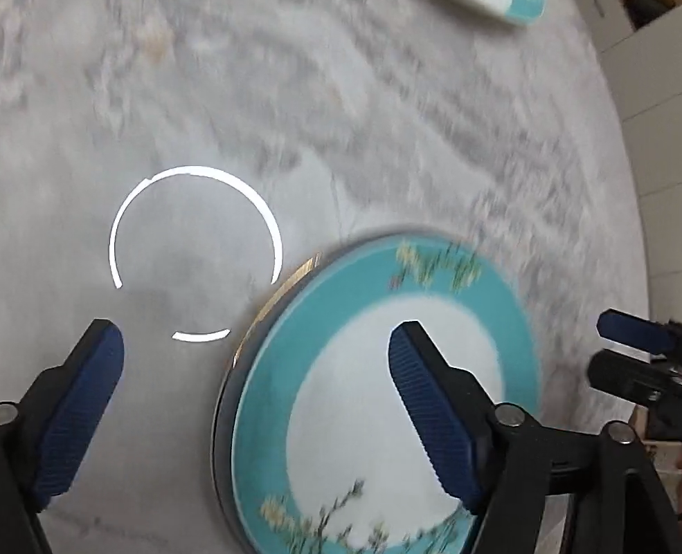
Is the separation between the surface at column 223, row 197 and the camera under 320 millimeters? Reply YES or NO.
YES
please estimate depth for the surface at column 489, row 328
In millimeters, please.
272 millimeters
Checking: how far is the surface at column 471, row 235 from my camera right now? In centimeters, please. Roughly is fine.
28 centimeters
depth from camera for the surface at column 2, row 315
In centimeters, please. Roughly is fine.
15 centimeters
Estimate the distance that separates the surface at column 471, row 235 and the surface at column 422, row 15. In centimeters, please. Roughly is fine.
18 centimeters
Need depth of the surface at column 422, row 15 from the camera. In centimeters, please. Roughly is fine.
29 centimeters
